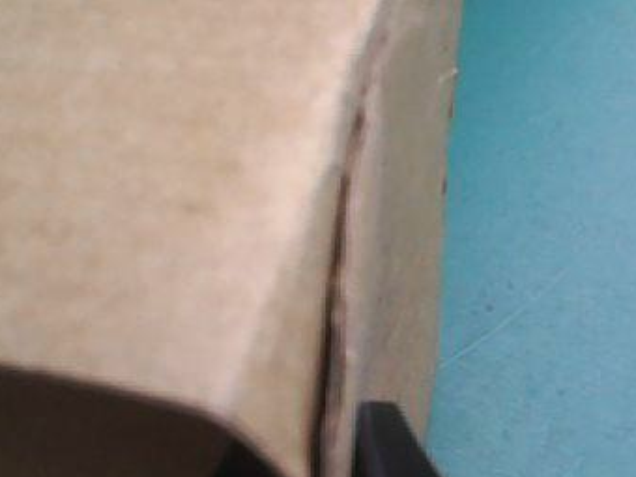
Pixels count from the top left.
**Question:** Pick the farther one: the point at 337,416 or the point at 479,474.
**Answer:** point at 479,474

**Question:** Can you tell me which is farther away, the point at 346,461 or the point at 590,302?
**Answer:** point at 590,302

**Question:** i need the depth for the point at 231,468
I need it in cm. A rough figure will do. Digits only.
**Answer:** 10

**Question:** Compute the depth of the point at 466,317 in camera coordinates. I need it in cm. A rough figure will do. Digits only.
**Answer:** 27

